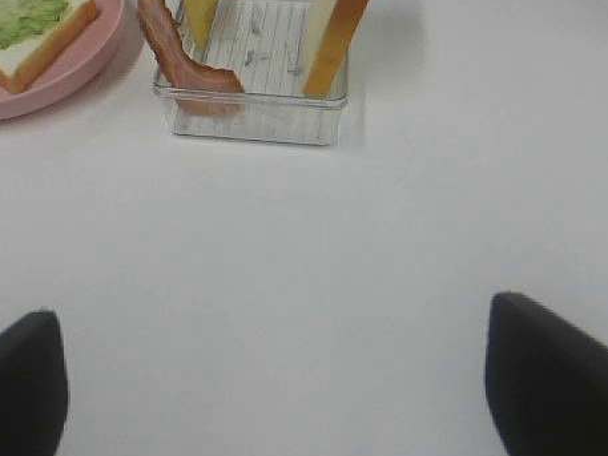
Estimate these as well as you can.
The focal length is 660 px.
Q: Would you say pixel column 234, row 289 or pixel column 422, row 122 is farther from the camera?
A: Pixel column 422, row 122.
Q: depth from camera for pixel column 435, row 125
(Unit: cm)
A: Roughly 49.5 cm.
Q: Which has the lower depth value, pixel column 500, row 446 or pixel column 476, row 137?
A: Pixel column 500, row 446.
Q: Does pixel column 48, row 83 lie beyond 70 cm of the camera? Answer yes or no.
A: No.
Q: depth from camera for pixel column 406, row 281
(Unit: cm)
A: Roughly 41.5 cm.
Q: How far off is pixel column 406, row 281 from pixel column 476, row 137? (Unit: cm)
A: Roughly 13.8 cm.
